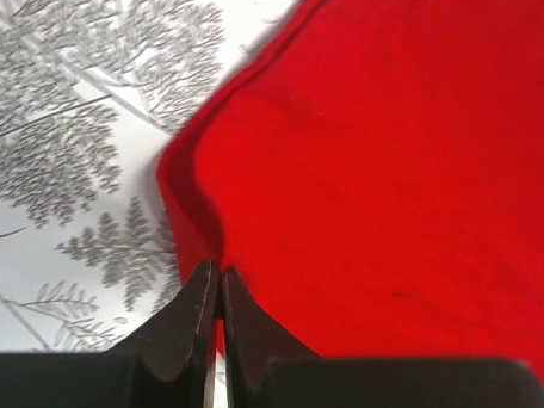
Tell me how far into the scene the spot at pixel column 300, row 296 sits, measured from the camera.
Approximately 8.6 inches.

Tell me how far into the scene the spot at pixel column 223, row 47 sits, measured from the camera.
Approximately 6.5 inches.

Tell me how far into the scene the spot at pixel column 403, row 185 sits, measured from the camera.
Approximately 8.9 inches.

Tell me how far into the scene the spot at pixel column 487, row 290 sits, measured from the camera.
Approximately 11.1 inches.

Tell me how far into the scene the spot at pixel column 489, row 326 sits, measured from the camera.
Approximately 11.7 inches.

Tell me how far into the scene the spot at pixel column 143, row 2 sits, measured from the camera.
Approximately 5.9 inches.

